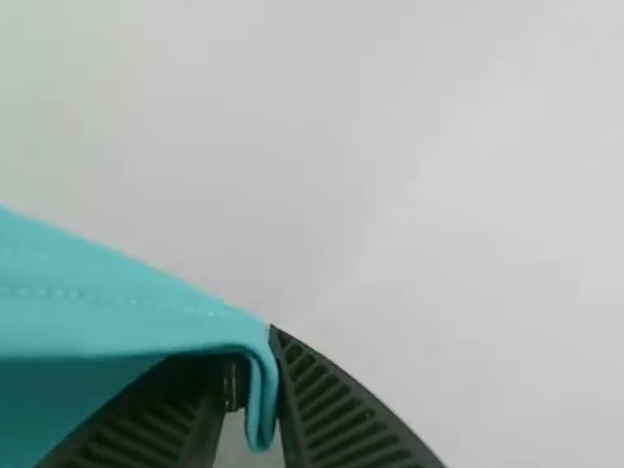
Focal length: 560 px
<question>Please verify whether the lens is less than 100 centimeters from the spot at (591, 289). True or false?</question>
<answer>True.</answer>
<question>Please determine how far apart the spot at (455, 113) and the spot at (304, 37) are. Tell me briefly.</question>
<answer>roughly 15.9 centimeters</answer>
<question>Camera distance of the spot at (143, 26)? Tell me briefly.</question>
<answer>Roughly 45.6 centimeters from the viewpoint.</answer>
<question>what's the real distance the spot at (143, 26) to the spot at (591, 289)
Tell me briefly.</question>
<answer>Somewhere around 46.1 centimeters.</answer>
